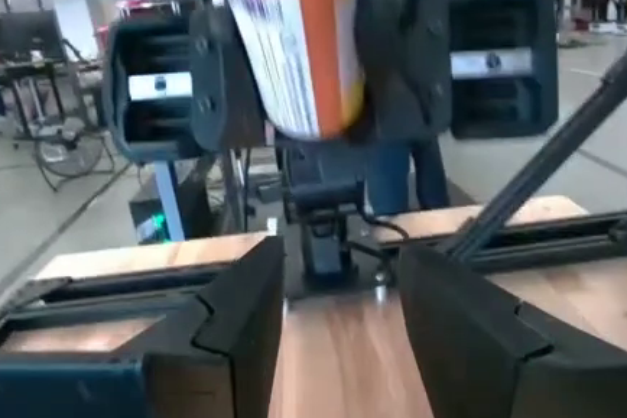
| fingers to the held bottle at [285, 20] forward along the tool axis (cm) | 3.7 |
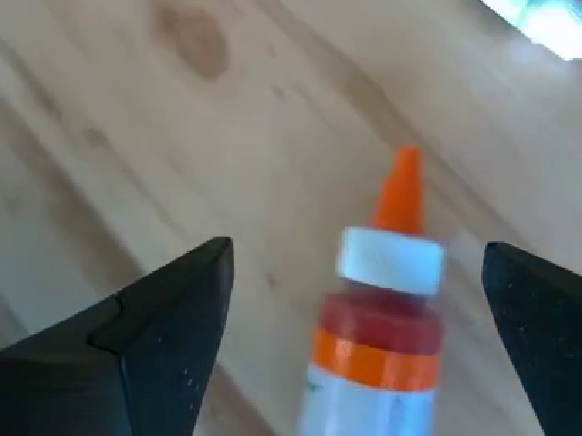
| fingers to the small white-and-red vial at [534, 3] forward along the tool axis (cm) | 4.8 |
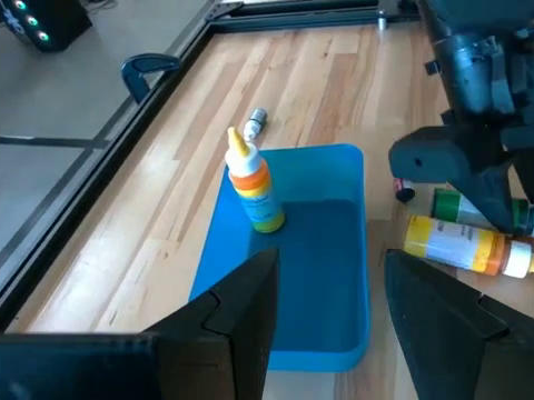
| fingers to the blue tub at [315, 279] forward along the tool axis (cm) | 17.9 |
